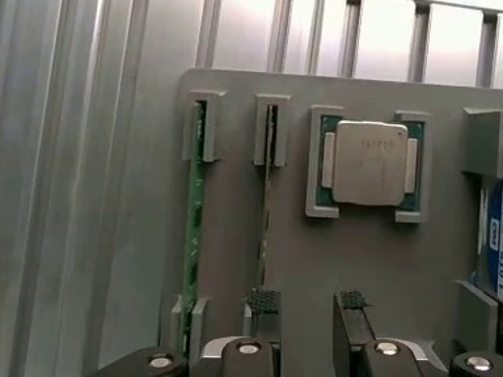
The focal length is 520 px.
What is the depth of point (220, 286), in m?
0.277
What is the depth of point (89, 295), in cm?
28.1
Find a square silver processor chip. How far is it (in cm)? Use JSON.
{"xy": [368, 172], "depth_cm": 27.0}
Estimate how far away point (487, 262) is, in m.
0.263
